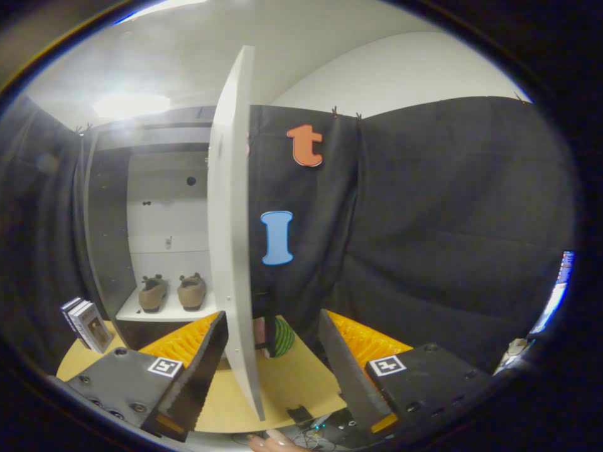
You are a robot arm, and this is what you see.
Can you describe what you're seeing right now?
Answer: I see my two gripper fingers with orange pads in front of an open cabinet holding a pair of shoes, with a red letter and a blue letter on a black curtain beside it.
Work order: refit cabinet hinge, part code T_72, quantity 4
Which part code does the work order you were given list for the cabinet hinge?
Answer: The part code listed is T_72.
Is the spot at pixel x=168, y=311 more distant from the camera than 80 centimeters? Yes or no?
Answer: No.
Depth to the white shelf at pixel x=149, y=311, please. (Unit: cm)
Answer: 42.5
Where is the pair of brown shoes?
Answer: The shoes are on the white shelf inside the open cabinet.
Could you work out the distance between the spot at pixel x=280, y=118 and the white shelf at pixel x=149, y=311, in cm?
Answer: 100.2
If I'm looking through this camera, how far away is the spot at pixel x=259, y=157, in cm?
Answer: 82.7
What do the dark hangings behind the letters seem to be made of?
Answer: They seem to be made of black fabric.
